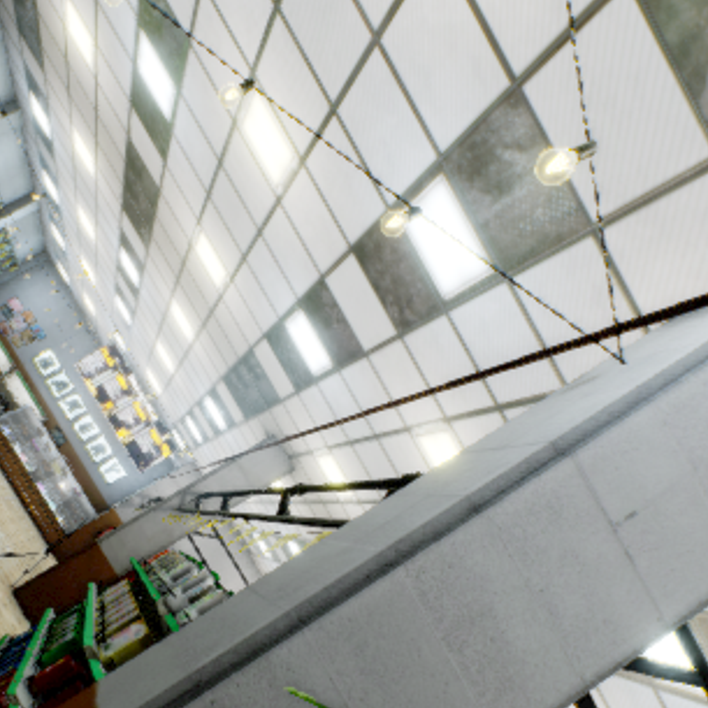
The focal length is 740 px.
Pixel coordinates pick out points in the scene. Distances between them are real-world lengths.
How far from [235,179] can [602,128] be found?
505 centimetres

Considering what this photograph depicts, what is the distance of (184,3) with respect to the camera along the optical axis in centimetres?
759

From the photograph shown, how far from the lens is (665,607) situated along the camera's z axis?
230 cm

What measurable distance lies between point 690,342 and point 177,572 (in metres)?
4.82

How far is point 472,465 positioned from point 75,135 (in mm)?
13366

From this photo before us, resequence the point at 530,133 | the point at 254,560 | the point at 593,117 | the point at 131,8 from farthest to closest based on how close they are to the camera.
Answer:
the point at 254,560
the point at 131,8
the point at 530,133
the point at 593,117

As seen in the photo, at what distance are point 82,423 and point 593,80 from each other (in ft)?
80.7

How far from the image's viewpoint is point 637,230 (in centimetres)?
440

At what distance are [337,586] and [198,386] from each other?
14.1 metres

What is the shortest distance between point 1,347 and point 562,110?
2453 cm

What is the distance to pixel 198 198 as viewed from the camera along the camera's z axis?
9.92 meters

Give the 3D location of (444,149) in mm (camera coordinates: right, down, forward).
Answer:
(537, -1271, 5399)

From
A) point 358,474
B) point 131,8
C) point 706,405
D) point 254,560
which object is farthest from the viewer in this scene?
point 254,560

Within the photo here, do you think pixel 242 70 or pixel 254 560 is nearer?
pixel 242 70

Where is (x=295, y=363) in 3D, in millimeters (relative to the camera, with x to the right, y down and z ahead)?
(-791, 177, 9826)

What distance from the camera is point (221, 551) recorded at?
21.5m

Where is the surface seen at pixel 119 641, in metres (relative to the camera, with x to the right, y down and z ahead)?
(-1.66, 2.05, 4.84)

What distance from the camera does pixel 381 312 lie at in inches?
283

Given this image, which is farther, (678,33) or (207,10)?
(207,10)

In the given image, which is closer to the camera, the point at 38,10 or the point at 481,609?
the point at 481,609

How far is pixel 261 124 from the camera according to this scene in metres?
7.44

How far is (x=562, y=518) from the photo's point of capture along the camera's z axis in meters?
2.24

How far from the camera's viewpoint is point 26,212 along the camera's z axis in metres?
22.1
